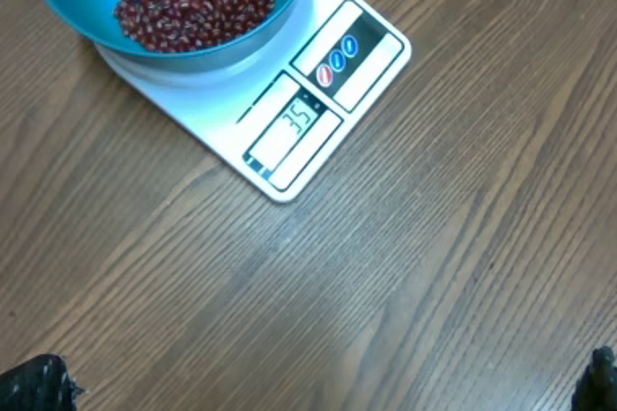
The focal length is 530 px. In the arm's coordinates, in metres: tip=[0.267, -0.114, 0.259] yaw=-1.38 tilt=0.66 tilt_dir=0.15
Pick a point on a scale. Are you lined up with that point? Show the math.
Scale: at (275, 108)
Spot straight below the gripper: (313, 328)
Offset right in the picture ≈ -0.029 m
Offset up in the picture ≈ 0.148 m
Picture right, in the arm's axes = (cos(yaw), sin(yaw)) = (cos(-1.38), sin(-1.38)) = (0.190, -0.982)
Picture up, in the arm's axes = (-sin(yaw), cos(yaw)) = (0.982, 0.190)
Move = offset right × picture right + offset up × picture up = -0.029 × (0.190, -0.982) + 0.148 × (0.982, 0.190) = (0.140, 0.057) m
Goal = tip + move = (0.267, -0.114) + (0.140, 0.057) = (0.407, -0.057) m
Length of the move = √(0.140² + 0.057²) = 0.151 m
Lined up (within 0.02 m)? 0.151 ≥ 0.02, so no
